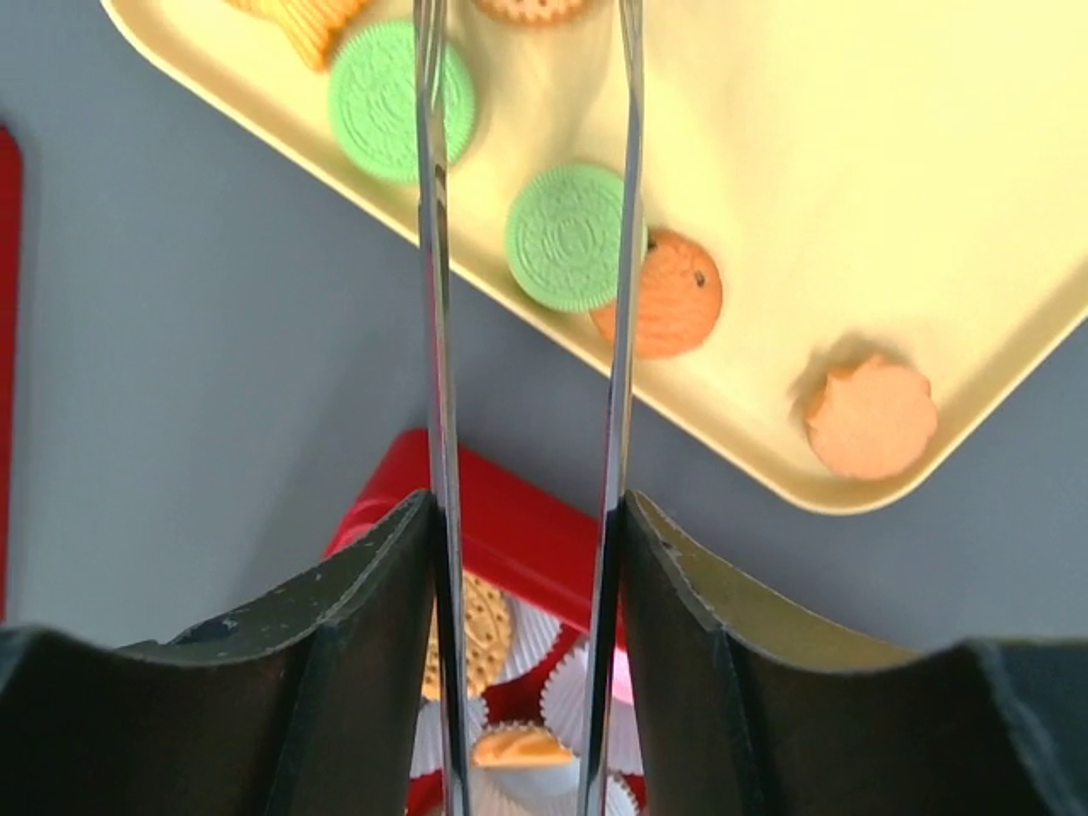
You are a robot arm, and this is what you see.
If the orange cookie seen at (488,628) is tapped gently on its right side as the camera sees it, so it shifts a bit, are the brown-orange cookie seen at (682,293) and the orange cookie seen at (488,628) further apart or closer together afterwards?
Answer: further apart
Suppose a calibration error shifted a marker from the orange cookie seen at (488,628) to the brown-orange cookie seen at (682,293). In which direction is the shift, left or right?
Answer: right
